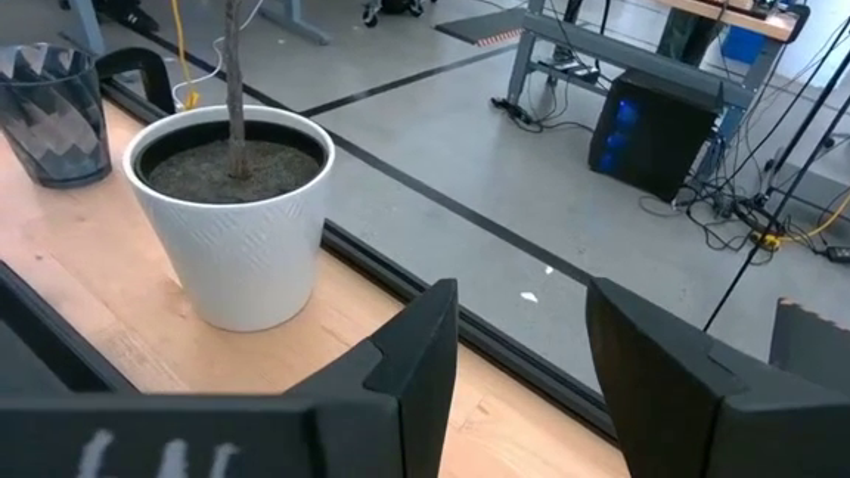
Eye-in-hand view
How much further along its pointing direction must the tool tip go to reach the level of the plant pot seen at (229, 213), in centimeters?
roughly 16.4 cm
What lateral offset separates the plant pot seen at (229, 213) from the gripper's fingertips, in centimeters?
left 15.4 cm
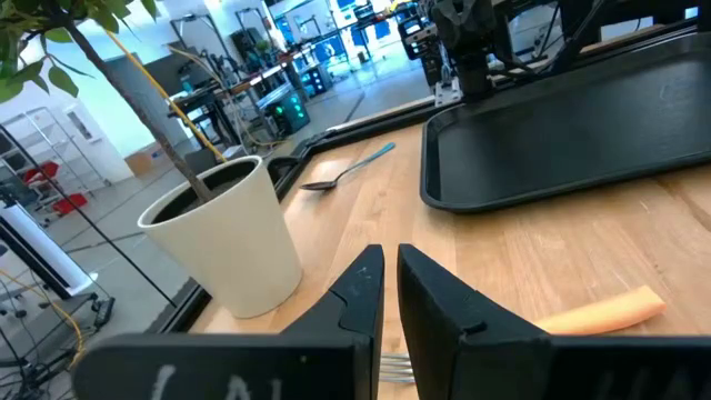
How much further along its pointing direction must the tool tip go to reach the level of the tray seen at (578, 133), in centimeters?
roughly 35.1 cm
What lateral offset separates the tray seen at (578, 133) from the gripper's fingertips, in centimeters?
right 26.1 cm
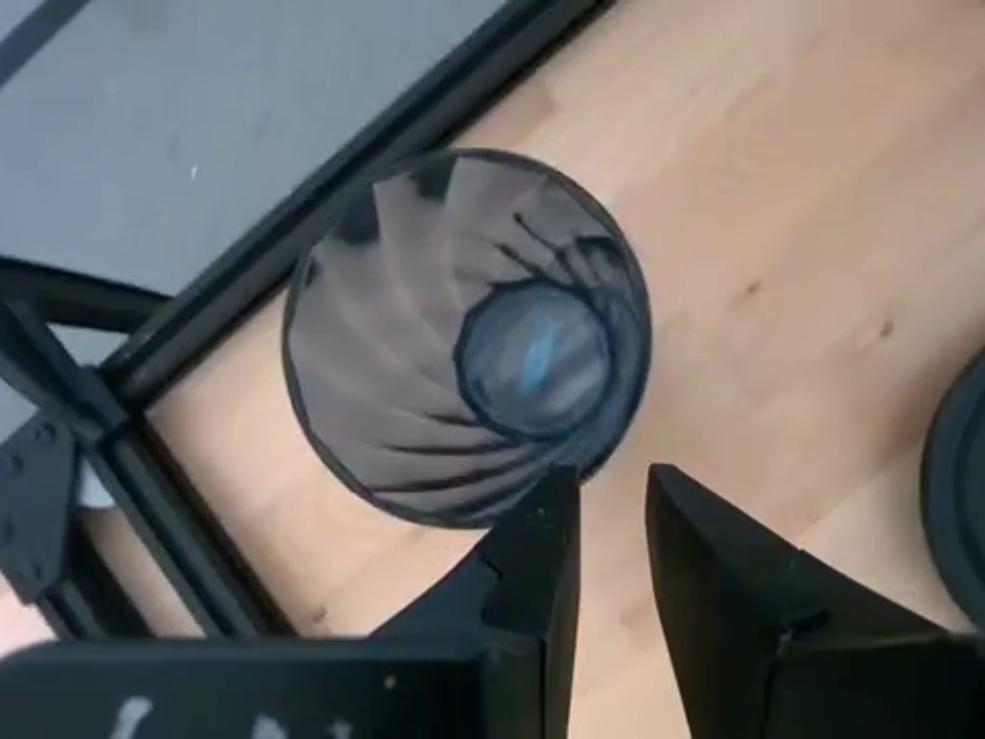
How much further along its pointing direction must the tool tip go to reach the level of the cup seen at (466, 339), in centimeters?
roughly 16.2 cm
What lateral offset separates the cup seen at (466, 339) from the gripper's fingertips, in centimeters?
left 4.8 cm
